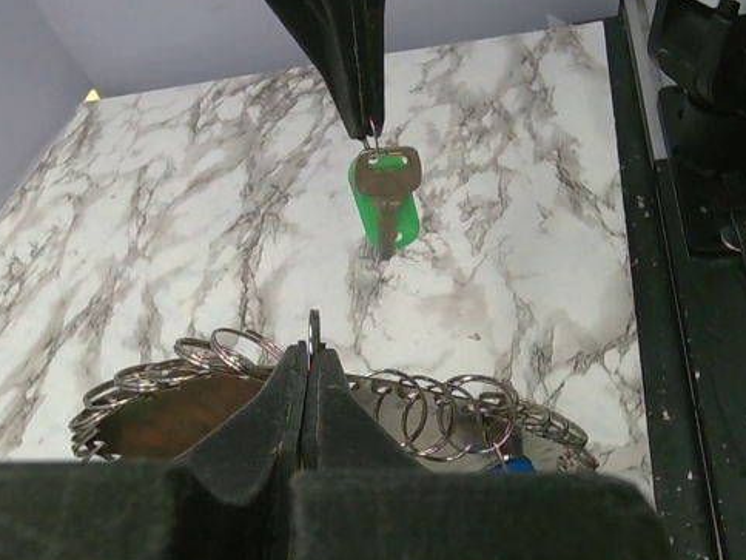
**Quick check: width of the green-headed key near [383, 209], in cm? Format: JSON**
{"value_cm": 2}

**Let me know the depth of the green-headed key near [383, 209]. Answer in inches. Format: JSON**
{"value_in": 9}

